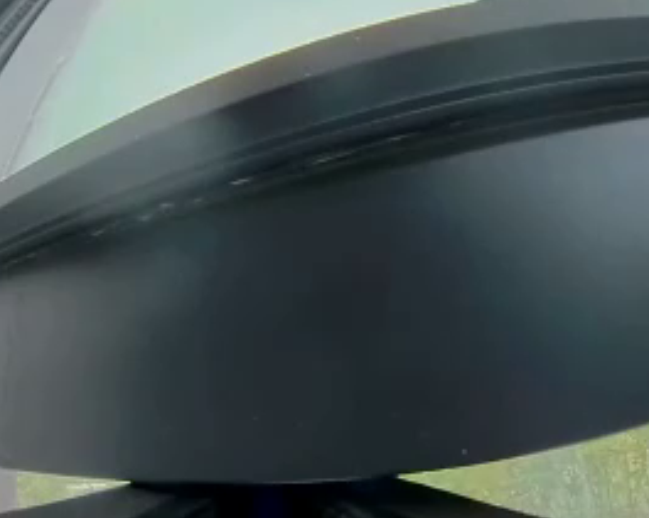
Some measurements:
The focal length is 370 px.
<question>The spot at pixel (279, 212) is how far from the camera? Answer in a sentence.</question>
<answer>I'd say 4.1 inches.</answer>
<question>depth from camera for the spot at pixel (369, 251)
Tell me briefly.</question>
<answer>Maybe 3.8 inches.</answer>
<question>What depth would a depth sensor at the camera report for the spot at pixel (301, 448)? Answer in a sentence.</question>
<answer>It's about 3.2 inches away.</answer>
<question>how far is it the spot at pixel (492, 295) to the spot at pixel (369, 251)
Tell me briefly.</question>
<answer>About 1.3 inches apart.</answer>
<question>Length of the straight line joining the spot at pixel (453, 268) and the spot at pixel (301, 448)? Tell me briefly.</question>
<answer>Looks like 2.3 inches.</answer>
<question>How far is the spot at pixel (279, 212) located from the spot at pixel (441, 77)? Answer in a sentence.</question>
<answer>They're about 2.4 inches apart.</answer>
